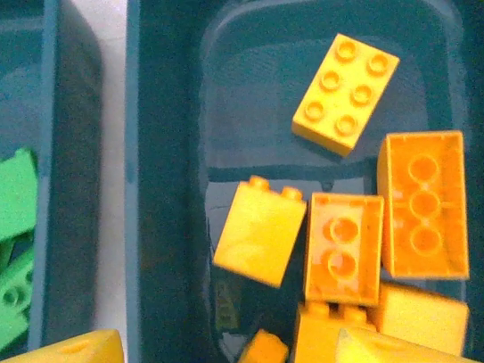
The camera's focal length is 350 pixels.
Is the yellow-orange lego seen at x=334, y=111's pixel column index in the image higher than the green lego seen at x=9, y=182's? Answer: yes
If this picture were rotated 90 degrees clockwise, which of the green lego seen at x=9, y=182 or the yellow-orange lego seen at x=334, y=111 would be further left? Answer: the green lego
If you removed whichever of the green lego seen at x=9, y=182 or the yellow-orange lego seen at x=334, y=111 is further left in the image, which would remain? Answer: the yellow-orange lego
